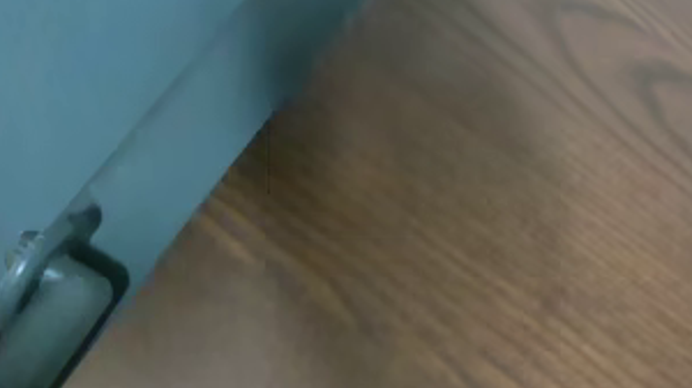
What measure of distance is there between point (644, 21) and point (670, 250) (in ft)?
0.539

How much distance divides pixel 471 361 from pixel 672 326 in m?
0.140

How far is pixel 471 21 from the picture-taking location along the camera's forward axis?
1.575 ft

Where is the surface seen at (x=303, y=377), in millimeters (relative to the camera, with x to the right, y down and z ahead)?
(-22, 96, 391)

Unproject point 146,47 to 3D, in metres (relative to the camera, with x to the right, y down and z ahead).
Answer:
(-0.108, -0.079, 0.428)

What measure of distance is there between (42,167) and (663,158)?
1.229 feet

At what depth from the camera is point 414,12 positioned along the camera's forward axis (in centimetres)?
47.2

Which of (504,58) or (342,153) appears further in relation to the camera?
(504,58)

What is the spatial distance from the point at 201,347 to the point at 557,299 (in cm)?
20.6

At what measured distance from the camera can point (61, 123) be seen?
15.99 inches

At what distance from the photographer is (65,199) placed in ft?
1.296

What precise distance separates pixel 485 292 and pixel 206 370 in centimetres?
16.1

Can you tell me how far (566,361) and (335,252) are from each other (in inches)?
5.93

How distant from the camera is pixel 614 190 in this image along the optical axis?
1.536 feet

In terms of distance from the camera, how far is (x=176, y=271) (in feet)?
1.289

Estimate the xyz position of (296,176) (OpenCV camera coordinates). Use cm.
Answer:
(-2.6, -0.9, 42.2)

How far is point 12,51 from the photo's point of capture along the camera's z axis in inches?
16.24

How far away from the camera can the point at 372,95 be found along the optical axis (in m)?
0.448

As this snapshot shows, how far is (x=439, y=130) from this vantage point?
451mm
